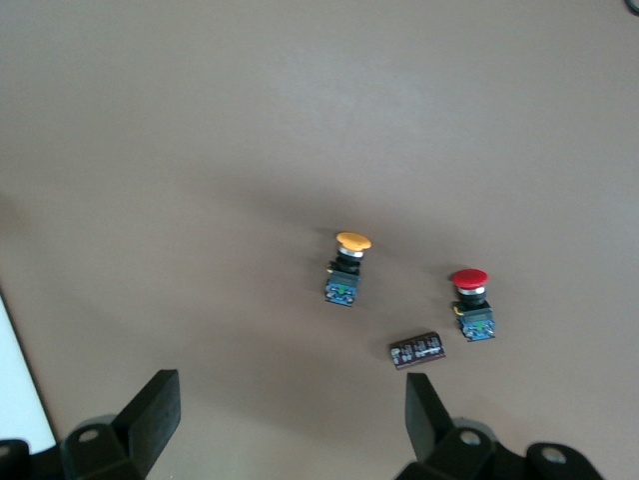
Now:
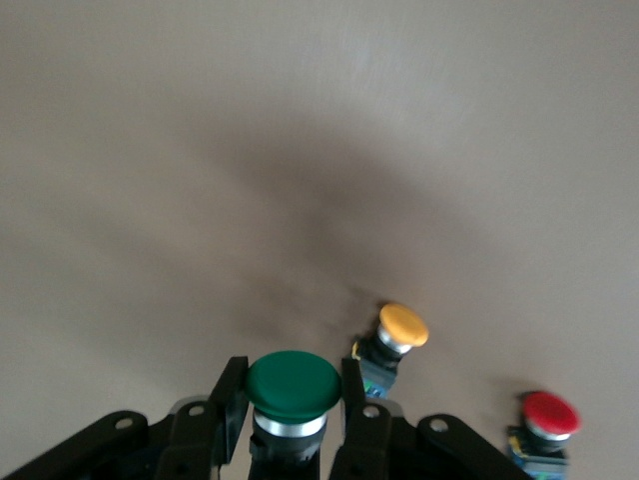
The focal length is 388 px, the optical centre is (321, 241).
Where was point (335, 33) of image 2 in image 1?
[265, 78]
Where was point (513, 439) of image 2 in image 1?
[455, 308]
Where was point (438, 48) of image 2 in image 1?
[324, 70]
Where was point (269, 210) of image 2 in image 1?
[253, 192]
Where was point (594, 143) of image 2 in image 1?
[433, 98]
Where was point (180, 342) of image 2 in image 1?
[217, 298]
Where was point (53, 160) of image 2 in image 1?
[117, 195]
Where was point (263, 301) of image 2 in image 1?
[263, 253]
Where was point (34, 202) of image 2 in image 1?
[110, 225]
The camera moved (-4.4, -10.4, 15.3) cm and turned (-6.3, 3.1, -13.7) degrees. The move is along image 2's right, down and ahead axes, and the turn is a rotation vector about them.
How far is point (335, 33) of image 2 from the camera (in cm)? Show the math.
Same point in image 1: (265, 78)
Lens distortion: small
With the camera's turn undone = (265, 78) rotated by (6.3, -3.1, 13.7) degrees = (288, 12)
Shift in x = 288 - 335 = -47 px
Pixels from centre = 288 - 321 = -33 px
Depth = (focal length · move right - pixels from centre · move ahead) / shift = (388 · (-4.4) - (-33) · 15.3) / (-47) = (-1707.2 - (-504.9)) / (-47) = -1202.3 / (-47) = 25.6 cm
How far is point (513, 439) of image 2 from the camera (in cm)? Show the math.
Same point in image 1: (455, 308)
Lens distortion: small
With the camera's turn undone = (455, 308) rotated by (6.3, -3.1, 13.7) degrees = (416, 291)
Shift in y = 291 - 439 = -148 px
Pixels from centre = 291 - 241 = 50 px
Depth = (focal length · move down - pixels from centre · move ahead) / shift = (388 · (-10.4) - 50 · 15.3) / (-148) = (-4035.2 - 765) / (-148) = -4800.2 / (-148) = 32.4 cm
